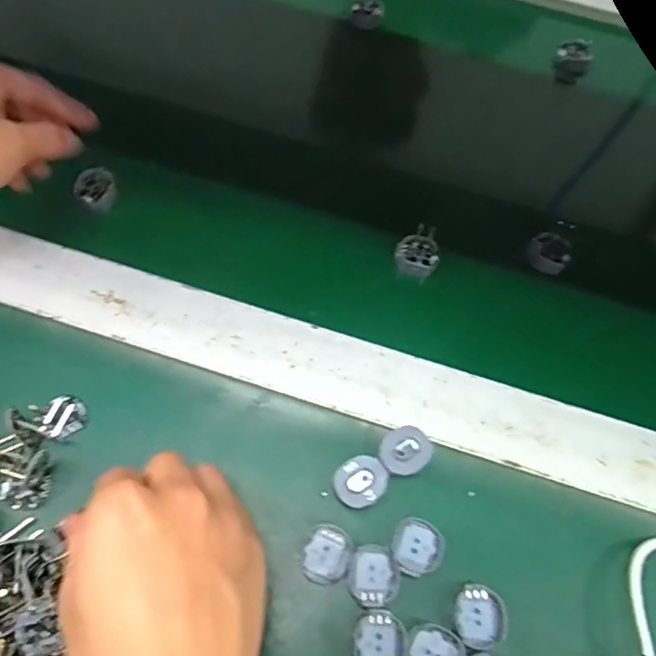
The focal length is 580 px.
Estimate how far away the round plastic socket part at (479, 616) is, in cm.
29.4
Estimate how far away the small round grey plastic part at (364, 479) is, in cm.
31.7
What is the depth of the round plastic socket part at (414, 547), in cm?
30.7
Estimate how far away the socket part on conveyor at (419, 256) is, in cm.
40.1
